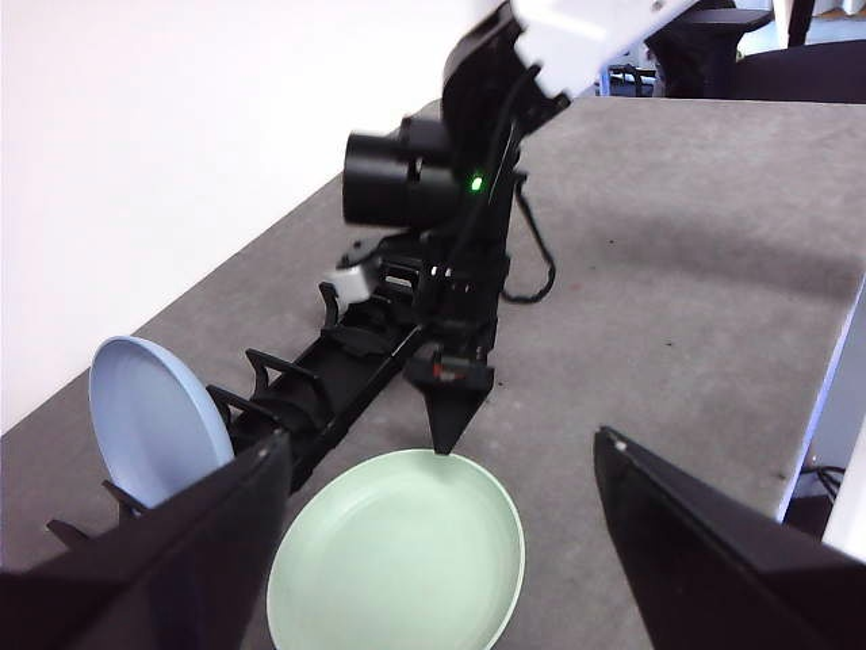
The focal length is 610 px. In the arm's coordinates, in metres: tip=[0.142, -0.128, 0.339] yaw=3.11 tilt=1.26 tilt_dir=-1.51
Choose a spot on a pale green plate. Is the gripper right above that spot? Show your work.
Pale green plate: at (399, 561)
Where the gripper would land: below the image
Offset right in the image ≈ -0.126 m
Offset up in the image ≈ 0.175 m
Image right, in the arm's axes = (cos(yaw), sin(yaw)) = (cos(3.11), sin(3.11)) = (-1.000, 0.032)
Image up, in the arm's axes = (-sin(yaw), cos(yaw)) = (-0.032, -1.000)
Move = offset right · image right + offset up · image up = -0.126 · (-1.000, 0.032) + 0.175 · (-0.032, -1.000) = (0.120, -0.179) m
Goal = tip + move = (0.142, -0.128) + (0.120, -0.179) = (0.262, -0.307) m
Distance to move = √(0.120² + (-0.179)²) = 0.216 m
Lined up (within 0.02 m)? 0.216 ≥ 0.02, so no
